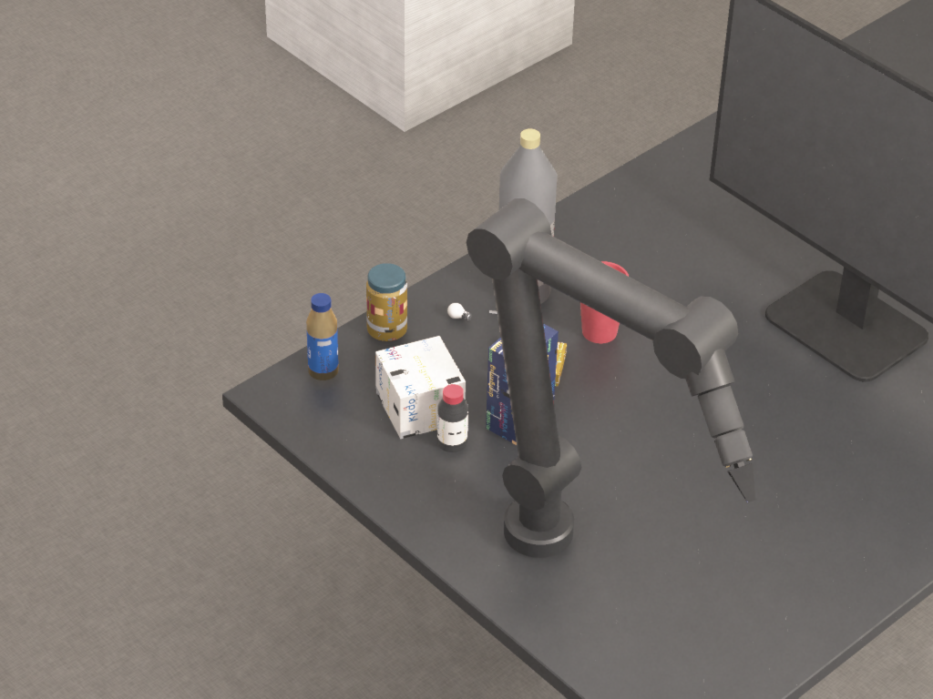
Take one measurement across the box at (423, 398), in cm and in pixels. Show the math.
Real span ≈ 13.6 cm
Endpoints: (409, 343), (432, 430)
Apparent span = √((432 − 409)² + (430 − 343)²) = 90 px
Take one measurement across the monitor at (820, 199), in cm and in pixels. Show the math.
Real span ≈ 52.5 cm
Endpoints: (820, 28), (820, 356)
Apparent span = 356 − 28 = 328 px
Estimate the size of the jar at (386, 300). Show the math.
Real span ≈ 12.4 cm
Endpoints: (386, 263), (386, 340)
Apparent span = 340 − 263 = 77 px
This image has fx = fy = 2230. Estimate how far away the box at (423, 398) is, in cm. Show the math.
Depth = focal length × real span ÷ apparent span = 2230 × 13.6 ÷ 90 = 337.0 cm
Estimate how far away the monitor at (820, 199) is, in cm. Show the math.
Depth = focal length × real span ÷ apparent span = 2230 × 52.5 ÷ 328 = 356.9 cm
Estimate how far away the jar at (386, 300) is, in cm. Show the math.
Depth = focal length × real span ÷ apparent span = 2230 × 12.4 ÷ 77 = 359.1 cm
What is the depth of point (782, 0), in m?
5.43
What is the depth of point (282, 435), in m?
3.33
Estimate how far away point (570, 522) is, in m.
3.16
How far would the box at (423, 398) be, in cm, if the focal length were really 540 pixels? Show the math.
Depth = focal length × real span ÷ apparent span = 540 × 13.6 ÷ 90 = 81.6 cm
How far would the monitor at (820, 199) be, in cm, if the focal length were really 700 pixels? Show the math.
Depth = focal length × real span ÷ apparent span = 700 × 52.5 ÷ 328 = 112.0 cm
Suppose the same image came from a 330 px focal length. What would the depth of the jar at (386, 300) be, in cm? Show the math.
Depth = focal length × real span ÷ apparent span = 330 × 12.4 ÷ 77 = 53.1 cm
